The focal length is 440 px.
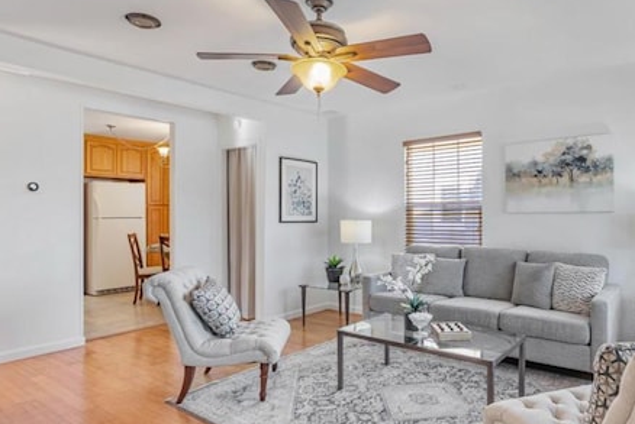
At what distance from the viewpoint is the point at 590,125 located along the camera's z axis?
3.75 meters

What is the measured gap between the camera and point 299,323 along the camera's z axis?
202 inches

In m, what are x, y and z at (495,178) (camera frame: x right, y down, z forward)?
(1.83, -0.34, 4.36)

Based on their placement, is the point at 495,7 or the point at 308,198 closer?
the point at 495,7

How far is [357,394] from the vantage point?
2979 mm

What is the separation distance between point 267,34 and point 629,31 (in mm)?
2543

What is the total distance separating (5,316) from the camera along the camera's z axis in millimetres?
4082

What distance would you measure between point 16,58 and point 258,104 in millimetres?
2172

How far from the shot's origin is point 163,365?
379 cm

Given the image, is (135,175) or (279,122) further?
(135,175)

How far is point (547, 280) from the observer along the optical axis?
3.48 m

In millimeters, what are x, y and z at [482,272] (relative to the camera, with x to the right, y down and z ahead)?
(1591, 587, 4077)

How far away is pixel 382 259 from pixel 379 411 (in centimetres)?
270

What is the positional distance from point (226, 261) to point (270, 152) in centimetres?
151

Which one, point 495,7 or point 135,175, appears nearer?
point 495,7

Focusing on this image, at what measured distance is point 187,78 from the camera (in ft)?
14.3

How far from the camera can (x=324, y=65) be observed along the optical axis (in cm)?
256

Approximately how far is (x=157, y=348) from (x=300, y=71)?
3028mm

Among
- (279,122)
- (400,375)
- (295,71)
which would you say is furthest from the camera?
(279,122)

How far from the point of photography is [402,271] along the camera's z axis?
4.47m

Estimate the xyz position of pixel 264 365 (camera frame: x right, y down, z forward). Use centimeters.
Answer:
(-33, 101, 293)

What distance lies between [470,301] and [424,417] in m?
1.47

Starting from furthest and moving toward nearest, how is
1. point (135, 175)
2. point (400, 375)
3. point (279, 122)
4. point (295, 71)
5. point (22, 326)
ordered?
point (135, 175) → point (279, 122) → point (22, 326) → point (400, 375) → point (295, 71)
